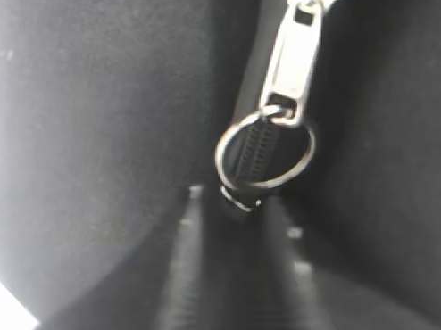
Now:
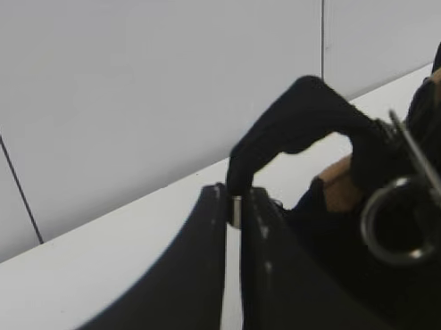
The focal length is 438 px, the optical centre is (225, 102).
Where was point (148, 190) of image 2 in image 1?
out of view
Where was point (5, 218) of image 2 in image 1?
out of view
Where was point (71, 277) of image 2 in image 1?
out of view
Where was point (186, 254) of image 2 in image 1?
on the gripper
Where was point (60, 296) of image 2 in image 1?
out of view
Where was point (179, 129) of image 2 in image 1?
out of view
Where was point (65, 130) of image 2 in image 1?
out of view
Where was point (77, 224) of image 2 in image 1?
out of view
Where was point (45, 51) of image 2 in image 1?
out of view
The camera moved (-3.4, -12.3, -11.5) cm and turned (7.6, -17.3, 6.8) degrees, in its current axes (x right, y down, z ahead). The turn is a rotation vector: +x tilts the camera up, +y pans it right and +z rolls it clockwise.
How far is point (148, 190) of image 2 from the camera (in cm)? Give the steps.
In image 1: out of view, so can't triangulate
Depth by eye: about 48.4 cm
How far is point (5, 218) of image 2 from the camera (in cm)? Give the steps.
In image 1: out of view, so can't triangulate
Depth by eye: about 39.9 cm
